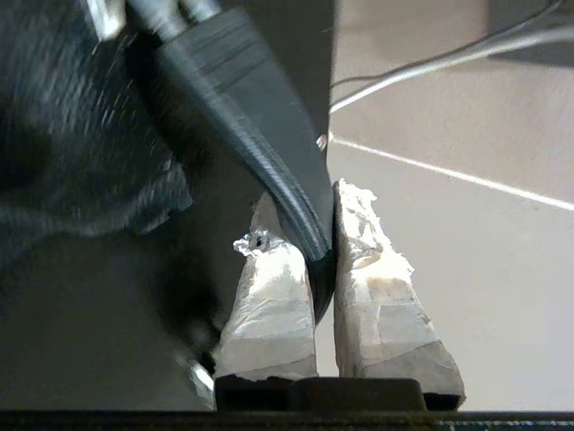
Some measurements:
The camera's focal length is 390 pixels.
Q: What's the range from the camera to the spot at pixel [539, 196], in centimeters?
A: Approximately 49.4 centimeters.
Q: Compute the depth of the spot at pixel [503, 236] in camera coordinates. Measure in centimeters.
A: The camera is 49.8 centimeters from the spot at pixel [503, 236].
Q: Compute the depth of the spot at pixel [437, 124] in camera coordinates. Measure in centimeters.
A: It's about 46.3 centimeters away.
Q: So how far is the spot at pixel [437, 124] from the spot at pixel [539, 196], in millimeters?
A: That's roughly 168 millimeters.
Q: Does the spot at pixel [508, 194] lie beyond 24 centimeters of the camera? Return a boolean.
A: true
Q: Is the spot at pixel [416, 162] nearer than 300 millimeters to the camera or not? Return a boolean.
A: false
